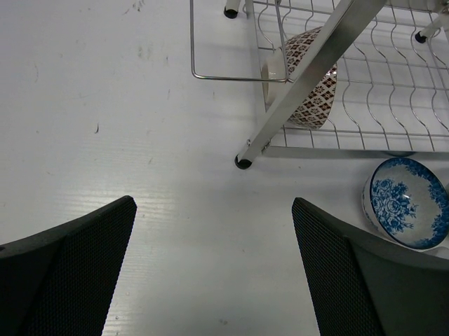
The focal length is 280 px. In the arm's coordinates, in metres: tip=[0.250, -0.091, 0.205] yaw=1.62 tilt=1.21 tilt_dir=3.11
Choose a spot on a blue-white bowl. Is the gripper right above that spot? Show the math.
Blue-white bowl: at (404, 197)
Where the gripper would land: (184, 234)
Error right in the image ≈ 0.305 m
Error up in the image ≈ 0.058 m
Image right, in the arm's axes = (cos(yaw), sin(yaw)) = (cos(1.62), sin(1.62)) = (-0.049, 0.999)
Image up, in the arm's axes = (-sin(yaw), cos(yaw)) = (-0.999, -0.049)
Move = error right × image right + error up × image up = 0.305 × (-0.049, 0.999) + 0.058 × (-0.999, -0.049) = (-0.073, 0.302) m
Target = tip + move = (0.250, -0.091) + (-0.073, 0.302) = (0.177, 0.211) m
Length of the move = √((-0.073)² + 0.302²) = 0.311 m
Lined up (within 0.02 m)? 0.311 ≥ 0.02, so no
